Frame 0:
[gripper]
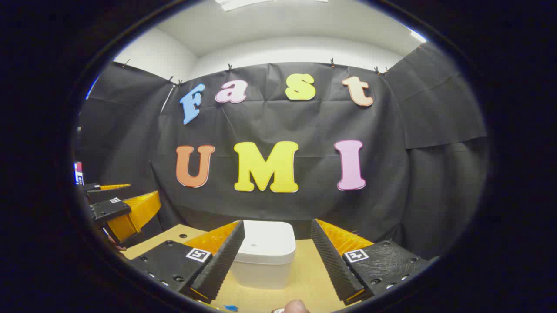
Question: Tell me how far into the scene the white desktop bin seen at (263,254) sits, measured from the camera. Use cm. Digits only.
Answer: 25.8

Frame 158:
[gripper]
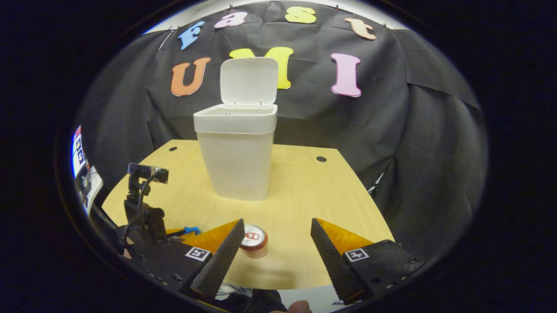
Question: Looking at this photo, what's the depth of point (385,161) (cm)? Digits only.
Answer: 72.7

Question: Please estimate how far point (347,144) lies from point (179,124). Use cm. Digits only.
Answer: 108.2

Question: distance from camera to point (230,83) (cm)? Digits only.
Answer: 36.5

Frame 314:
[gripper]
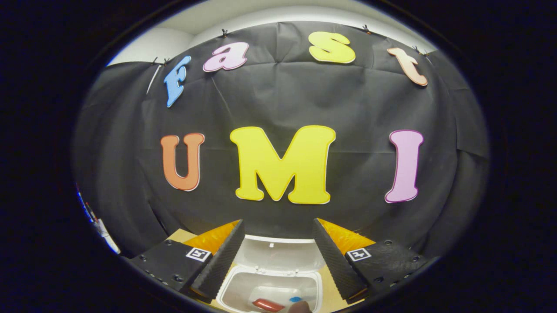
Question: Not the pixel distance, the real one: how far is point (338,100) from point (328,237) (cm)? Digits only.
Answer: 45.7

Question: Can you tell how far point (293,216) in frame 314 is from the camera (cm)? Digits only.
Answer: 47.5

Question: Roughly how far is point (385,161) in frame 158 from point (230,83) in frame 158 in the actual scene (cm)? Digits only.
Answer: 98.2

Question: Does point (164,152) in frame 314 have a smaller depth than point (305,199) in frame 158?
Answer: No

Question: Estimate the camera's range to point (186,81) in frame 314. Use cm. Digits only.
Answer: 47.6

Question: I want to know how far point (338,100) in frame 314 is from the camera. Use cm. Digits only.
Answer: 39.8

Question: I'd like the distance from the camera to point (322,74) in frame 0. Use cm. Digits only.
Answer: 76.0

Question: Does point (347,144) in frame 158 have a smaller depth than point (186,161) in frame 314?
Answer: No

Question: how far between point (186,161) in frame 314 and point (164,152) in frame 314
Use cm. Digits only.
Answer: 20.1

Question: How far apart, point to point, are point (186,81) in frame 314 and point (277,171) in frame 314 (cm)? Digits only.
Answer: 69.4

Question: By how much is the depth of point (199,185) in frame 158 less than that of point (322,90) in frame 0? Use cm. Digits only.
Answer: 30.5

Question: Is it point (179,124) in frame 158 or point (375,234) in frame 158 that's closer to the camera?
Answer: point (375,234) in frame 158

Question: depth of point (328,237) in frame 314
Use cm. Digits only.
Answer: 9.8

